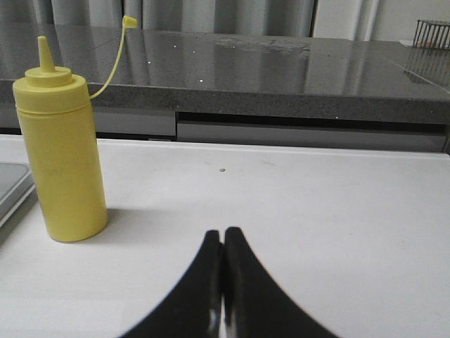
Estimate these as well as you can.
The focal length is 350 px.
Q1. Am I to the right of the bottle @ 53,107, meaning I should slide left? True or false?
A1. True.

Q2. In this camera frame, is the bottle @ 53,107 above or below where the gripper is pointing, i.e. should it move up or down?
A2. Up.

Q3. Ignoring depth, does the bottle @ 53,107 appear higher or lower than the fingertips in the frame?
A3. Higher.

